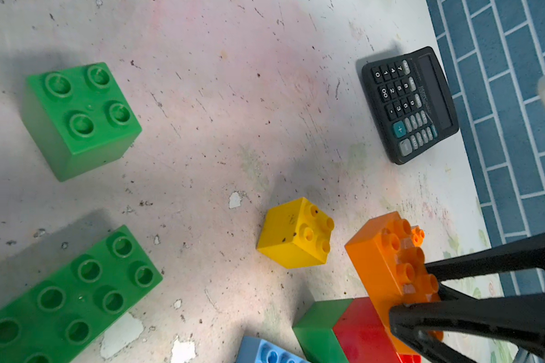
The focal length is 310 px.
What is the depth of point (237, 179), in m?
0.217
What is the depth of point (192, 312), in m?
0.177
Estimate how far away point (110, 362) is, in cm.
14.7
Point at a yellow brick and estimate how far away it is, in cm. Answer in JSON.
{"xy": [295, 235], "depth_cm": 19.1}
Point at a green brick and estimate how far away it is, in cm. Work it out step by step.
Location: (39, 332)
Endpoints: (46, 278), (94, 338)
Apparent size = √((94 − 46)² + (338 − 278)²) = 77 px
Real size ≈ 2.9 cm
Depth = focal length × real size ÷ apparent size = 310 × 2.9 ÷ 77 = 11.7 cm
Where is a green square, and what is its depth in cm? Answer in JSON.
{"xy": [313, 330], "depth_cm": 20.6}
